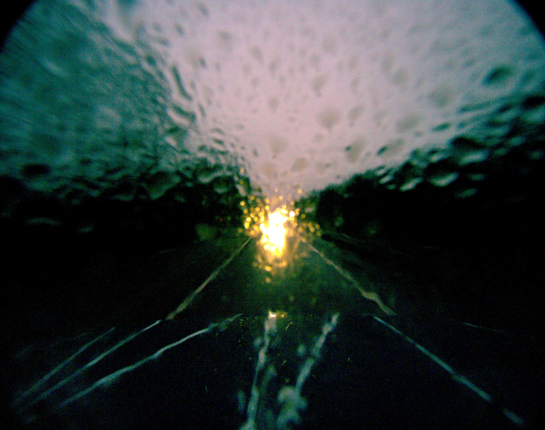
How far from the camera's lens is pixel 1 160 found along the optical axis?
6190 millimetres

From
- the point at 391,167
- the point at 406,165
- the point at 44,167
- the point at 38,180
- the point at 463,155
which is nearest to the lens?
the point at 38,180

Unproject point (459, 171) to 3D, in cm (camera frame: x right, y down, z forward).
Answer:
(1626, -399, 1672)

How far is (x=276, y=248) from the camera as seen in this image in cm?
955

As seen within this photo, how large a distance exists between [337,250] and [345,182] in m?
37.7

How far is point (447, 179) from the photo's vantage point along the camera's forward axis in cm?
1808

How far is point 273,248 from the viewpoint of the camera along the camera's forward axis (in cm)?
948

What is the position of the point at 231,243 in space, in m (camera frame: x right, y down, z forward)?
(-2.80, 1.75, 12.69)

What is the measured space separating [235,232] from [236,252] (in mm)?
12522

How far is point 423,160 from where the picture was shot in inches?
893

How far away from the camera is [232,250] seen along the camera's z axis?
9732mm

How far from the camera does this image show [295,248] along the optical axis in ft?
31.4

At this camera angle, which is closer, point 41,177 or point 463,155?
point 41,177

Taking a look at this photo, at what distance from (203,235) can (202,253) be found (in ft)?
36.4

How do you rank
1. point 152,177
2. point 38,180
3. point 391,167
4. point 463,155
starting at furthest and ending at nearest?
point 391,167 > point 463,155 > point 152,177 > point 38,180

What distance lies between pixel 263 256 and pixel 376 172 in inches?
1329

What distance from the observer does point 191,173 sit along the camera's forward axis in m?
20.5

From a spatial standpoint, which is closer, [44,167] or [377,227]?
[44,167]

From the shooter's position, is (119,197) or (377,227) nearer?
(119,197)

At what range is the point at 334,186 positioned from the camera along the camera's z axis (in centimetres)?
4337

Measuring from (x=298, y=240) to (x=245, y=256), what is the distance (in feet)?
17.0

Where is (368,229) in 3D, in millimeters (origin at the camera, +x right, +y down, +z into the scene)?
(10740, 1392, 21593)

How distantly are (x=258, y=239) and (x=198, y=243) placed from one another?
4445 millimetres
